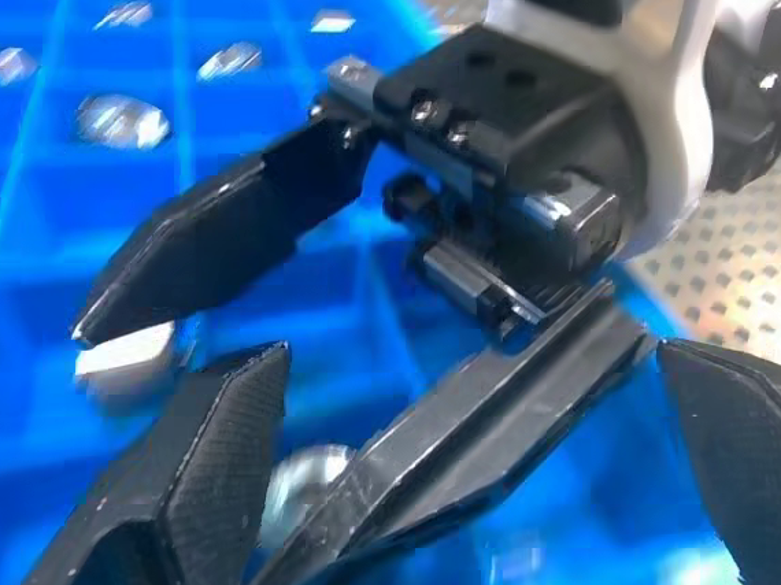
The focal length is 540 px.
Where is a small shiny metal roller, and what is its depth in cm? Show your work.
Location: (111, 121)
Edge pixels: (77, 121), (167, 121)
Span in pixels = 167 - 77 = 90 px
Physical span ≈ 3.4 cm
Distance = focal length · physical span / span in pixels = 540 · 3.4 / 90 = 20.4 cm
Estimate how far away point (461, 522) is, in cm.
10.1
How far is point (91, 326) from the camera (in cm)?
10.4
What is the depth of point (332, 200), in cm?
13.7
